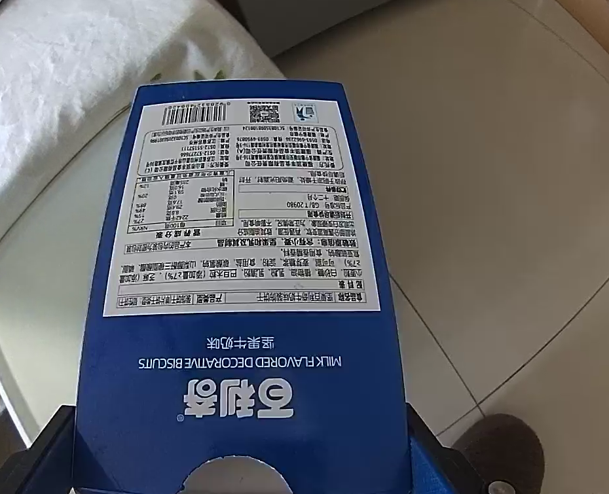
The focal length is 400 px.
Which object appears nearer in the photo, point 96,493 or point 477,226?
point 96,493

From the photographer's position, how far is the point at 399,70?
0.559m

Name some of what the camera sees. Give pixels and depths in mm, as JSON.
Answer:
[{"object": "biscuit box", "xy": [241, 298], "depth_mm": 107}]

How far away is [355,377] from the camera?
0.325ft

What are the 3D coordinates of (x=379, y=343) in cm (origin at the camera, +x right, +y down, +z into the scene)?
(2.0, 2.5, 10.5)

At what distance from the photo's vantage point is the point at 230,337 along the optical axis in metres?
0.101

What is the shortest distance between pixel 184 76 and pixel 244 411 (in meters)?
0.222

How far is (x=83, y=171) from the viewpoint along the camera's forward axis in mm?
241

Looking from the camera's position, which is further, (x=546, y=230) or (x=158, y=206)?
(x=546, y=230)

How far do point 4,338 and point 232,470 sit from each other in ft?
0.784

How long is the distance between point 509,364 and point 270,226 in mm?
398

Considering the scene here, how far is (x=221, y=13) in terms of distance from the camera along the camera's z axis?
22.9 cm

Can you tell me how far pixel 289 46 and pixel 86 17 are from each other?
34.6 centimetres

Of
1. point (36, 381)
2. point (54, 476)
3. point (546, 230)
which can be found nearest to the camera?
point (54, 476)

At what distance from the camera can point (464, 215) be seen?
0.469 meters

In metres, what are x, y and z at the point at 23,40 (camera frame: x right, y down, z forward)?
(-0.236, -0.198, 0.261)

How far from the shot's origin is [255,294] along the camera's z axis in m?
0.108

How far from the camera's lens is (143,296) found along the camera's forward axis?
0.345 ft
